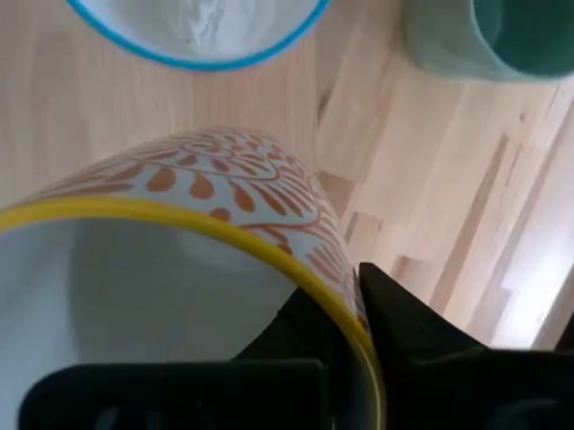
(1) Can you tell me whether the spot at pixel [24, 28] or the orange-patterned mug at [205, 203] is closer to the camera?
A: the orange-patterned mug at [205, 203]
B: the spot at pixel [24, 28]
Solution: A
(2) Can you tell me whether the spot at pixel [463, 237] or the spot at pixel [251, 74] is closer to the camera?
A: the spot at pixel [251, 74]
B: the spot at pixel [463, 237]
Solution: A
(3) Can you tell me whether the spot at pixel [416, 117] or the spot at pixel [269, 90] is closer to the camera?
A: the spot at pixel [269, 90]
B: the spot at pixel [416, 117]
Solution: A
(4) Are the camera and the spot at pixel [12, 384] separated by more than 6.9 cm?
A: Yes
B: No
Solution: A
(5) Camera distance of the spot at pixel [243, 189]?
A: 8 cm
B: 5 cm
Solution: A
